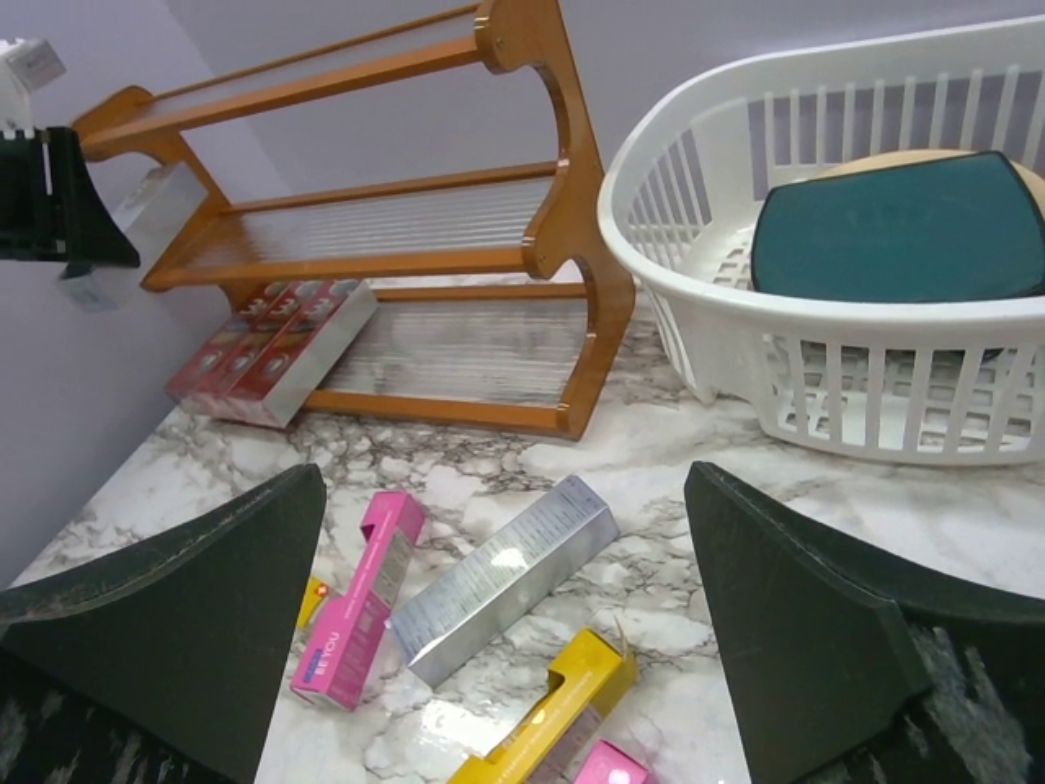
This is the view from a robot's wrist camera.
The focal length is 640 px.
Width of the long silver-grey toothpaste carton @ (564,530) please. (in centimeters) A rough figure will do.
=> 5 centimeters
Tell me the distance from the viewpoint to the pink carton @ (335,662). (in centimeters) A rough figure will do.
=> Its depth is about 43 centimeters.
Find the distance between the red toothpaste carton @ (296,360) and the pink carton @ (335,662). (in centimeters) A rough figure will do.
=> About 33 centimeters apart.
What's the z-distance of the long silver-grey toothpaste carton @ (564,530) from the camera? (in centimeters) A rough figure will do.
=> 44 centimeters.
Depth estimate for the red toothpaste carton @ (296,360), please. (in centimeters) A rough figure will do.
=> 65 centimeters or so.
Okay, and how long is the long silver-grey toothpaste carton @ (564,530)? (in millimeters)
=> Around 165 millimeters long.
